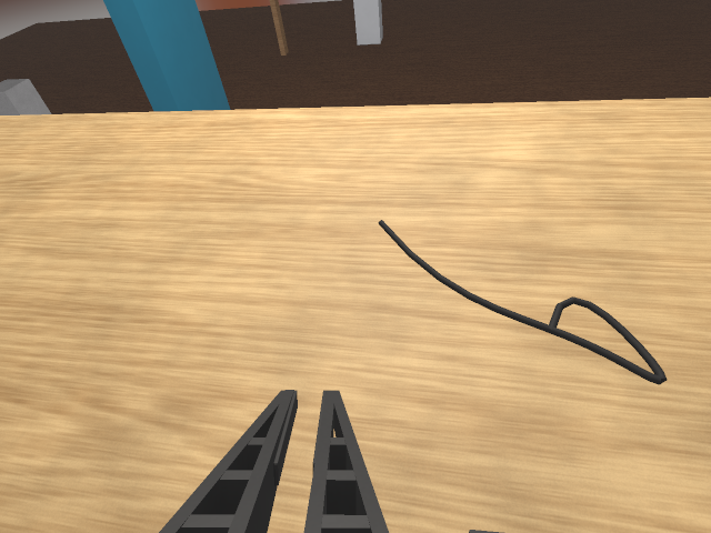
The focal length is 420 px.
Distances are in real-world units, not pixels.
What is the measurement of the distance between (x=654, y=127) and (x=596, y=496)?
0.356m

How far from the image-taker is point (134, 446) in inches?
8.67

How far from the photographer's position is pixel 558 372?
0.226 m

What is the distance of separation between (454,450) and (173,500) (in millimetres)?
138

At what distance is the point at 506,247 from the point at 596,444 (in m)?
0.140

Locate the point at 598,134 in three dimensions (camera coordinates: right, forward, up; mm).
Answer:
(228, 389, 123)

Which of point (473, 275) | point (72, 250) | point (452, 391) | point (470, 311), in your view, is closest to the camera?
point (452, 391)

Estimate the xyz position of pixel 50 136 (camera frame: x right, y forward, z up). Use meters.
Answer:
(-0.377, 0.514, 0.162)

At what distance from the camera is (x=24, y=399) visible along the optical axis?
0.814 feet

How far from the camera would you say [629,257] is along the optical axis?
279 millimetres

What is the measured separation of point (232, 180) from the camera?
1.306ft

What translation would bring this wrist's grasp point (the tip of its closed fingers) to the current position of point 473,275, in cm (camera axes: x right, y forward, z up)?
(9.1, 18.1, 2.6)

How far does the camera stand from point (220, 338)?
0.871 feet

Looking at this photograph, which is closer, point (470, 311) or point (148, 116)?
point (470, 311)

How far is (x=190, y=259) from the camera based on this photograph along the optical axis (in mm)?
323

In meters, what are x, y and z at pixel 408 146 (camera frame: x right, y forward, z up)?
(0.052, 0.410, 0.119)

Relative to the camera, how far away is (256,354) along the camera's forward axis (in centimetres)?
25.4

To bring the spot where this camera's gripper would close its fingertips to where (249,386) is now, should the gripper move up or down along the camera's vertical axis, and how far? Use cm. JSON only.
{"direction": "down", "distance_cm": 3.7}

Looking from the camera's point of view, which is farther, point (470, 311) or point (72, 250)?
point (72, 250)

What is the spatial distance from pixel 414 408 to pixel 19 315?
286 millimetres

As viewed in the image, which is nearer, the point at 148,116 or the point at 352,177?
the point at 352,177

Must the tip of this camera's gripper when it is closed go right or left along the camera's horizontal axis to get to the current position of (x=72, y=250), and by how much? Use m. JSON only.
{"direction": "left", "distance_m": 0.225}

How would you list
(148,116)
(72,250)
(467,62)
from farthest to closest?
(467,62)
(148,116)
(72,250)

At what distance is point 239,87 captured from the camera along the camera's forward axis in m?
2.659

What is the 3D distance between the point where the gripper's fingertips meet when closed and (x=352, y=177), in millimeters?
303

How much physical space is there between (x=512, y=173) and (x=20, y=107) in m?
2.492

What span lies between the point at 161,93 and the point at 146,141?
114.6 centimetres
